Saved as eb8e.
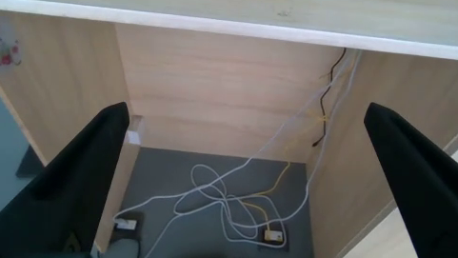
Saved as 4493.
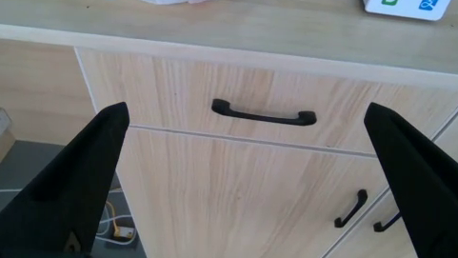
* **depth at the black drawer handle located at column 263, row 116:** 14.4 in
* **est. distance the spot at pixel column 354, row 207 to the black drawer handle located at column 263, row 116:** 10.1 in
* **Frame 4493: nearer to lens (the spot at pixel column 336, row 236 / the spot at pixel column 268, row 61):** the spot at pixel column 268, row 61
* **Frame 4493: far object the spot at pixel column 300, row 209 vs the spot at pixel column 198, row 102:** the spot at pixel column 300, row 209
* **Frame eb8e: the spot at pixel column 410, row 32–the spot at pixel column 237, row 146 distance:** 38.1 in
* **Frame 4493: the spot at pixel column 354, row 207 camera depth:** 20.1 in
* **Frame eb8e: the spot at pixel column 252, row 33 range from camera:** 14.7 in
